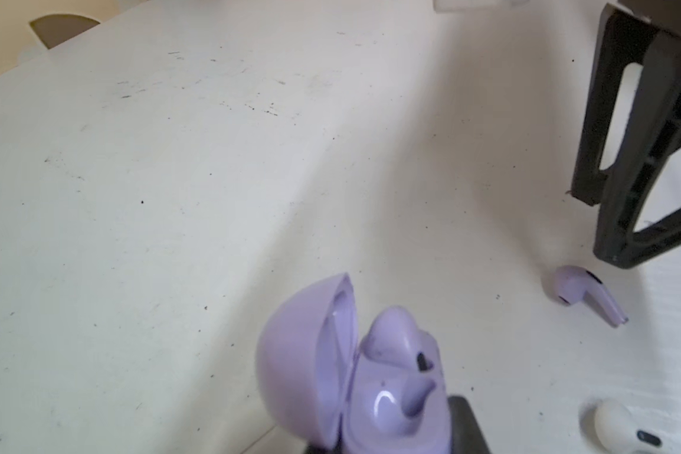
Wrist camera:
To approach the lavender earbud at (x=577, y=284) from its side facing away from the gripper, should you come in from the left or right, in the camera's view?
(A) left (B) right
(B)
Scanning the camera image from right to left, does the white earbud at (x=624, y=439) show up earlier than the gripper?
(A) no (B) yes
(B)
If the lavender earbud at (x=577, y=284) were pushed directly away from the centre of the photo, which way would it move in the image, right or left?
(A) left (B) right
(B)
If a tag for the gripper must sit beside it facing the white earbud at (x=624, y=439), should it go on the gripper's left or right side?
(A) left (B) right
(B)
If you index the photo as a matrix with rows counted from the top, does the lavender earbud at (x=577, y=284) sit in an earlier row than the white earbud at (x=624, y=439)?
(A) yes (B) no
(A)
